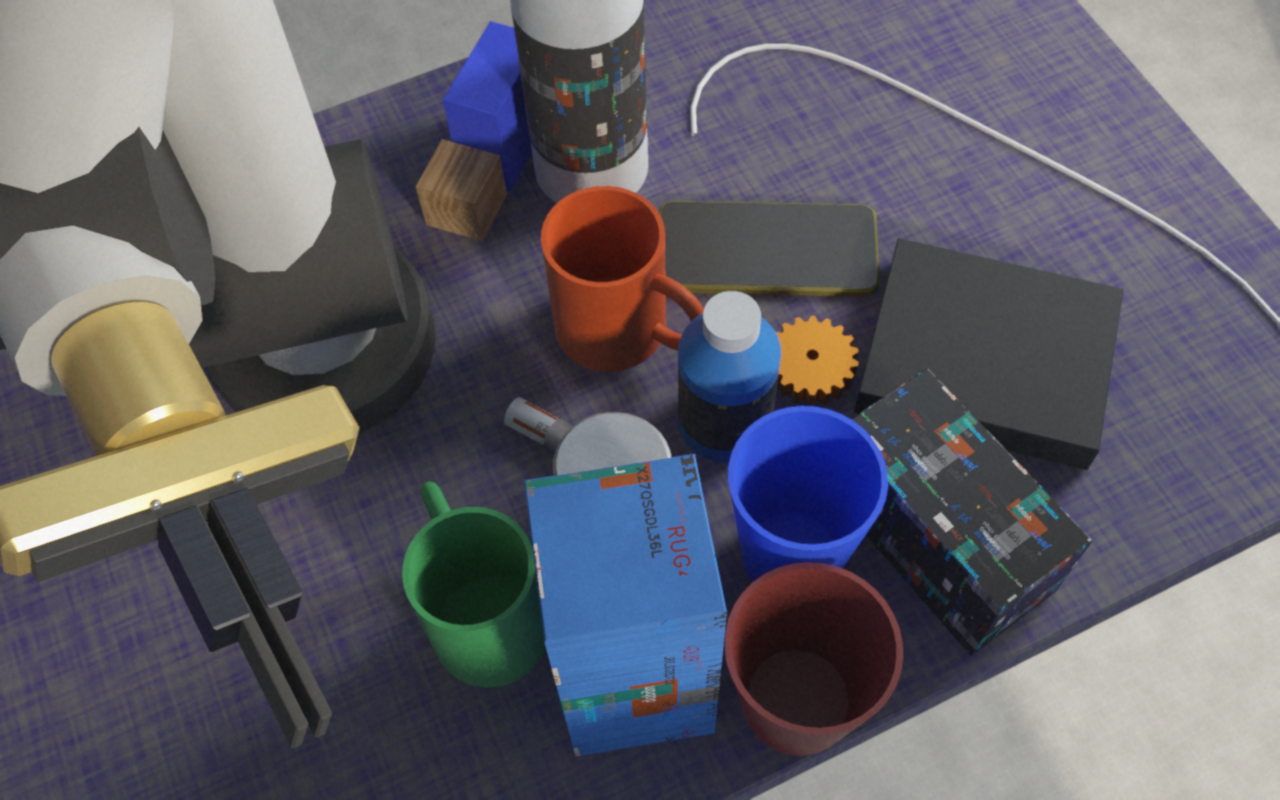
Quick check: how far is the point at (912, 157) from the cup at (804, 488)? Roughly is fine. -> 275 mm
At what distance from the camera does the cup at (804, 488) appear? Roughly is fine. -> 731 mm
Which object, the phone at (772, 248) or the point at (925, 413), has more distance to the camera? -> the phone at (772, 248)
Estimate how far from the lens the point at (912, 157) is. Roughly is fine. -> 881 mm
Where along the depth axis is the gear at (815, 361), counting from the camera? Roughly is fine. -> 790 mm
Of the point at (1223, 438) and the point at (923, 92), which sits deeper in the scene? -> the point at (923, 92)
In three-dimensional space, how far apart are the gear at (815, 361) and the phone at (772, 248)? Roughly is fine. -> 90 mm
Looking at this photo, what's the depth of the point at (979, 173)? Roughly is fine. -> 873 mm
